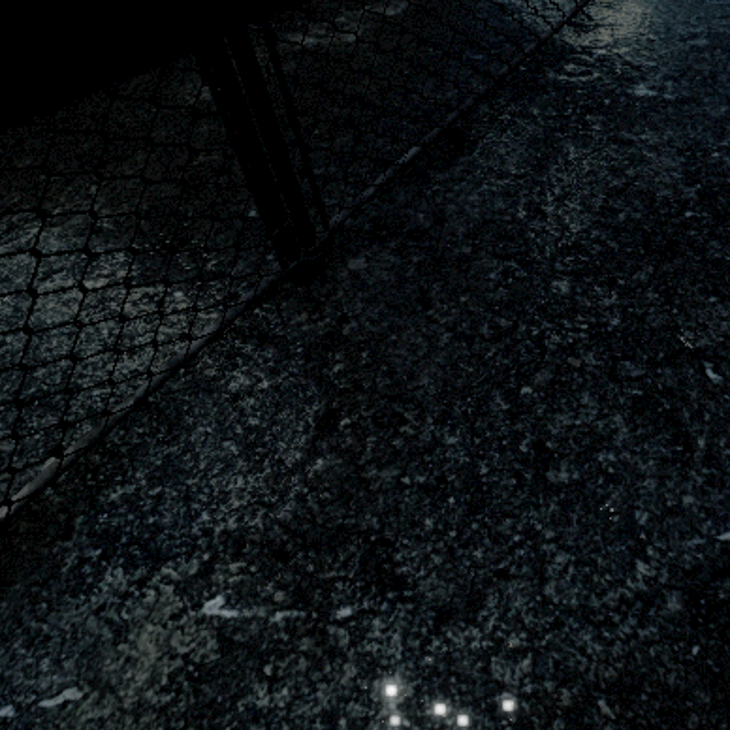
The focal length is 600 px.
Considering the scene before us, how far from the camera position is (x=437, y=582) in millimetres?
1450

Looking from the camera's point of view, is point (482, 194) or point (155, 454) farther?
point (482, 194)

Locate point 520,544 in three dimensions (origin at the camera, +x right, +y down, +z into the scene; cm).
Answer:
(38, 42, 145)

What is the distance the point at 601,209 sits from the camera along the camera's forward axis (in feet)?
6.81

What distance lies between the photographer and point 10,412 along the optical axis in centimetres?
203

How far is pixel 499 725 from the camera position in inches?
49.8

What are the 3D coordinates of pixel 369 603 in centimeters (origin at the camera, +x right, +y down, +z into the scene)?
(2, 53, 146)

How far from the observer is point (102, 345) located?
2128 millimetres

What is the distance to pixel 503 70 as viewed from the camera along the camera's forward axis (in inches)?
101

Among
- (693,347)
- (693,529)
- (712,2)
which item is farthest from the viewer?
(712,2)

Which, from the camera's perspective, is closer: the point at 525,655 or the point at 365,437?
the point at 525,655

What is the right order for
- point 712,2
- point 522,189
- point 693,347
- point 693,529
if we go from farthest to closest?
point 712,2 → point 522,189 → point 693,347 → point 693,529

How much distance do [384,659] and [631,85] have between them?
2.54 m

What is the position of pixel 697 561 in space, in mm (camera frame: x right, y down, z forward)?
(787, 460, 1379)

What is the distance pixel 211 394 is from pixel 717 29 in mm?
3015

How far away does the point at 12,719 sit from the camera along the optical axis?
1495 millimetres

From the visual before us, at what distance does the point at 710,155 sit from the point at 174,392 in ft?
7.04

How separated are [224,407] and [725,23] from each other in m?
3.09

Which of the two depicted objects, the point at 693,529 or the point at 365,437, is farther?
the point at 365,437

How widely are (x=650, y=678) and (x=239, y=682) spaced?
0.87 metres

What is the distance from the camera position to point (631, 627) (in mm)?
1323

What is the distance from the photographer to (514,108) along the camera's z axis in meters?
2.57

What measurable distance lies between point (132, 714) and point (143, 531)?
0.40 meters
